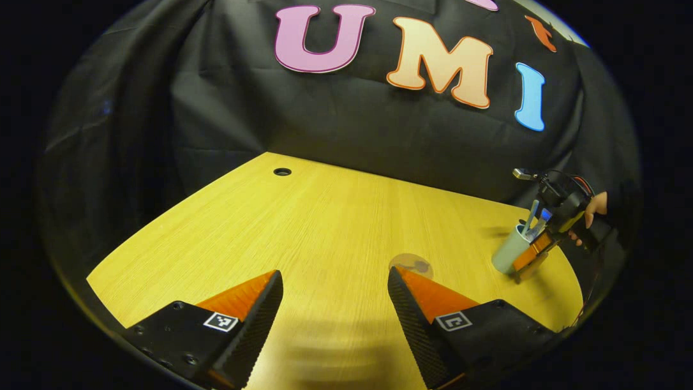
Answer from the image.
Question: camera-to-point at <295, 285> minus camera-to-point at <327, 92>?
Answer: Around -27.8 centimetres

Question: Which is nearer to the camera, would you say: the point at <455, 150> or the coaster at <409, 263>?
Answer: The coaster at <409, 263>

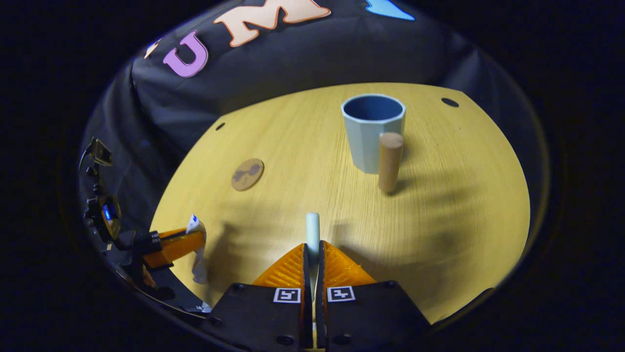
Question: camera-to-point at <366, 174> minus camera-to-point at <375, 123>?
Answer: Around 8.4 centimetres

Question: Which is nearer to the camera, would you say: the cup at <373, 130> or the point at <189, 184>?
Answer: The cup at <373, 130>

